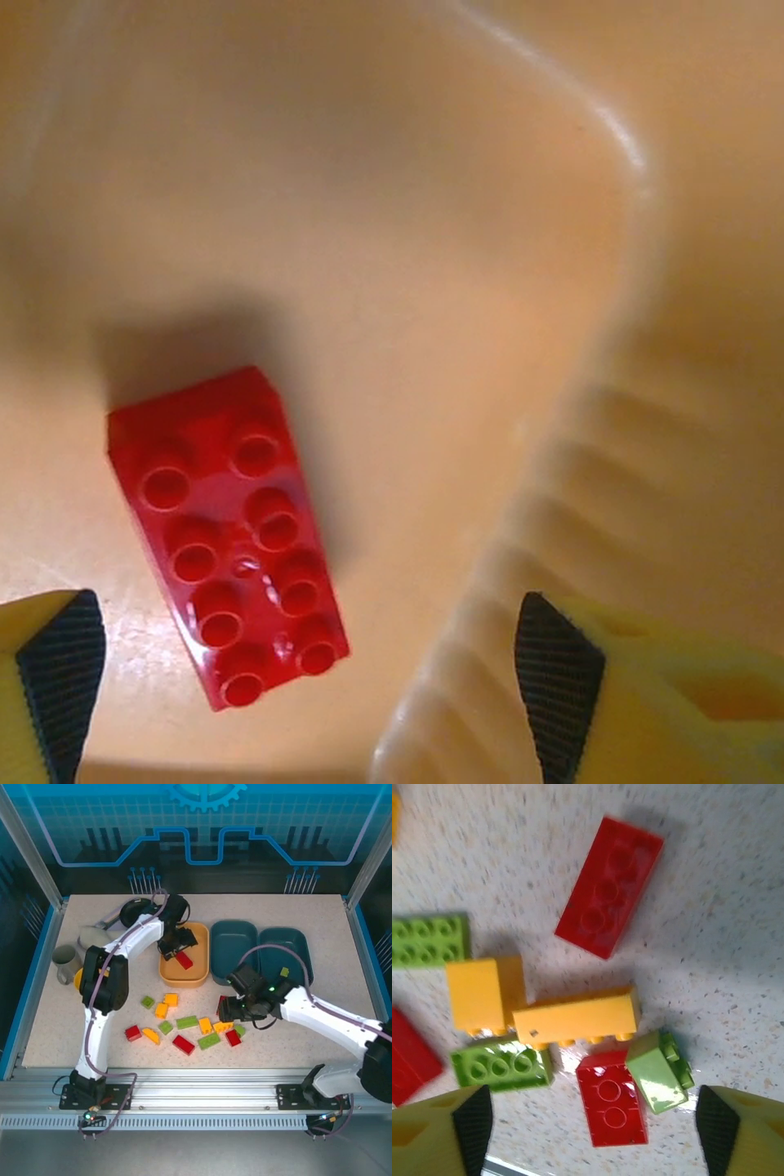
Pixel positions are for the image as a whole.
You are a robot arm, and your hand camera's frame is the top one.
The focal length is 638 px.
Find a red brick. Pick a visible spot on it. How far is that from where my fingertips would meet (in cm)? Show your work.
Where the fingertips would meet: pixel (309, 624), depth ≈ 9.3 cm
Red brick: pixel (228, 531), depth ≈ 11.7 cm
Ahead = object depth − fingertip depth = 11.7 − 9.3 = 2.4 cm
Right of the fingertips ≈ -1.5 cm
Down from the fingertips ≈ -0.8 cm
Distance = √(ahead² + right² + down²) = √(2.4² + (-1.5)² + (-0.8)²) = 2.9 cm
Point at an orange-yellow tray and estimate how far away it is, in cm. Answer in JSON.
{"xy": [480, 246], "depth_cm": 13.5}
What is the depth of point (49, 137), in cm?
10.6
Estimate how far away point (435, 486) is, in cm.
15.1
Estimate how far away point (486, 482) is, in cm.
15.5
